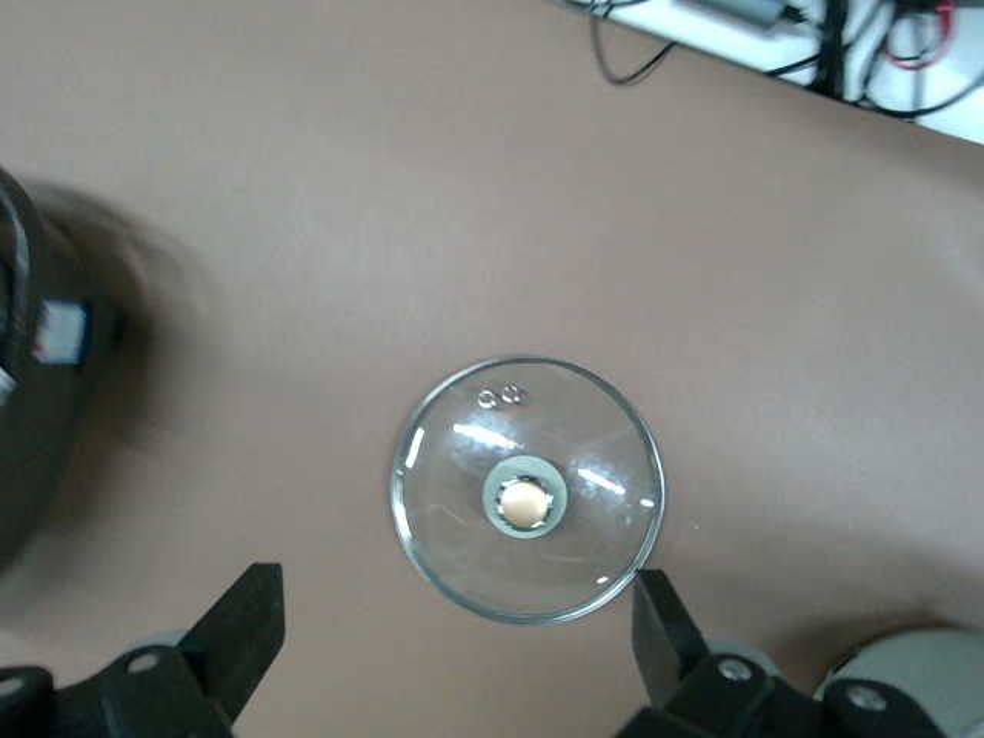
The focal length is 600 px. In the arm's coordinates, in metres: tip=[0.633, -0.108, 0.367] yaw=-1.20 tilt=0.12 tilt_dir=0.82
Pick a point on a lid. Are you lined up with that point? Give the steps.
Lid: pixel (528, 472)
Spot straight below the gripper: (508, 453)
Error right in the picture ≈ 0.016 m
Error up in the picture ≈ -0.013 m
Picture right, in the arm's axes = (cos(yaw), sin(yaw)) = (cos(-1.20), sin(-1.20)) = (0.362, -0.932)
Picture up, in the arm's axes = (-sin(yaw), cos(yaw)) = (0.932, 0.362)
Move = error right × picture right + error up × picture up = 0.016 × (0.362, -0.932) + (-0.013) × (0.932, 0.362) = (-0.006, -0.020) m
Goal = tip + move = (0.633, -0.108) + (-0.006, -0.020) = (0.627, -0.128) m
Length of the move = √((-0.006)² + (-0.020)²) = 0.021 m
Lined up (within 0.02 m)? 0.021 ≥ 0.02, so no
